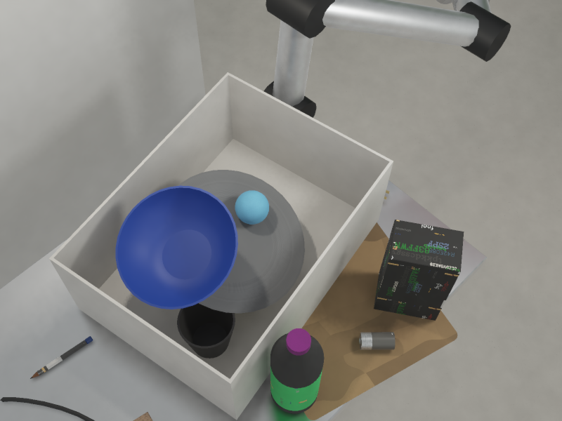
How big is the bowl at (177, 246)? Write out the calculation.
True span ≈ 16.8 cm
Edge pixels: (177, 186), (177, 308)
Apparent span = 308 - 186 = 122 px
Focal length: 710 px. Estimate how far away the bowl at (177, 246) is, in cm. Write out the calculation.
Distance from the camera = focal length * true span / apparent span = 710 * 16.8 / 122 = 97.8 cm
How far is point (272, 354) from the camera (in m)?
0.904
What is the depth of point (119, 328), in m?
1.018
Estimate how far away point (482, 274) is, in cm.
198.6
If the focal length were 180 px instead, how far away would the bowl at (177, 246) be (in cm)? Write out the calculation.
Distance from the camera = focal length * true span / apparent span = 180 * 16.8 / 122 = 24.8 cm
